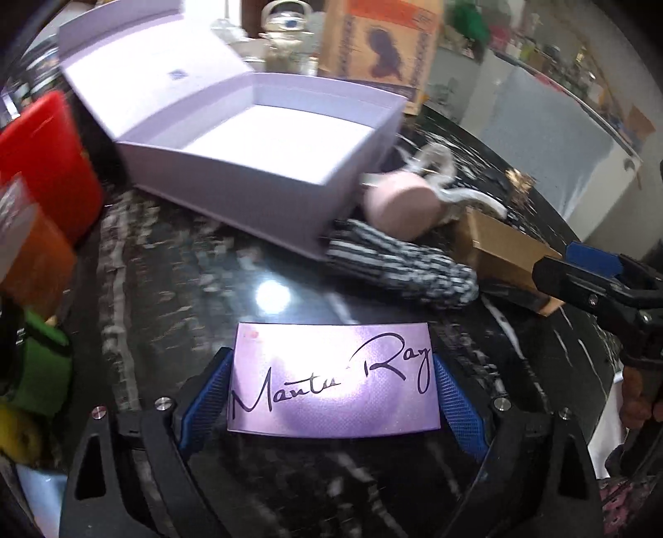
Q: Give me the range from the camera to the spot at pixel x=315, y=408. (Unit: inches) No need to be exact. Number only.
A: 4
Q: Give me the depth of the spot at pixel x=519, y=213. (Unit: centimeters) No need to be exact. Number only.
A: 23
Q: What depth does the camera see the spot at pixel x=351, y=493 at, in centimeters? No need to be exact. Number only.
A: 9
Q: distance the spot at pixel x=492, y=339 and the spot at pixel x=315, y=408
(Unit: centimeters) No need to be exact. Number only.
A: 13
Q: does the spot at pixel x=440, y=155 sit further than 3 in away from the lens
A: yes
